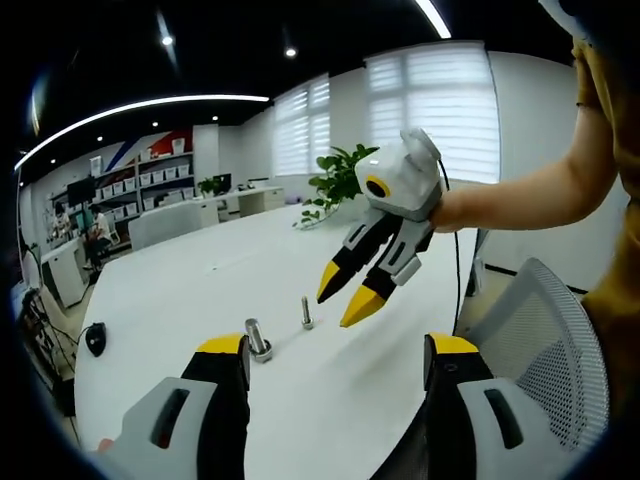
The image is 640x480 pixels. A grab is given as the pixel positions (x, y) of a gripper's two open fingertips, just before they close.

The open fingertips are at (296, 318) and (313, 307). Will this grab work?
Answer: Yes

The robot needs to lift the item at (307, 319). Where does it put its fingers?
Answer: [[294, 309], [319, 316]]

